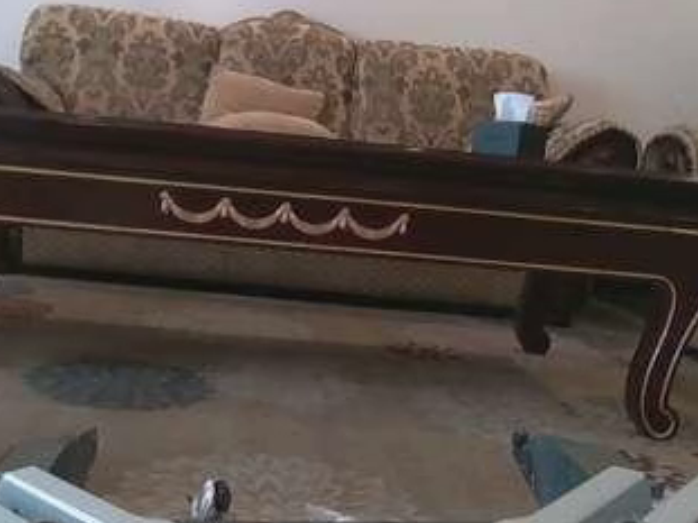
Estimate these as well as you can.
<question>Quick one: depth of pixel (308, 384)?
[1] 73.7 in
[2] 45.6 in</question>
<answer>[1]</answer>
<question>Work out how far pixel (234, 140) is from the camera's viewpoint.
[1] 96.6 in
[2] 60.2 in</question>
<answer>[2]</answer>
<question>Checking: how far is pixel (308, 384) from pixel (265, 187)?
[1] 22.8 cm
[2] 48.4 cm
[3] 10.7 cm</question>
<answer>[2]</answer>
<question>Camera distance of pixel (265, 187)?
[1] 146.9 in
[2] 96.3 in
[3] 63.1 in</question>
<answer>[3]</answer>
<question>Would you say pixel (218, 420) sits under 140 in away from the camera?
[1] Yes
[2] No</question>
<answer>[1]</answer>
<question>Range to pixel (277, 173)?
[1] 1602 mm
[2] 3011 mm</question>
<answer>[1]</answer>
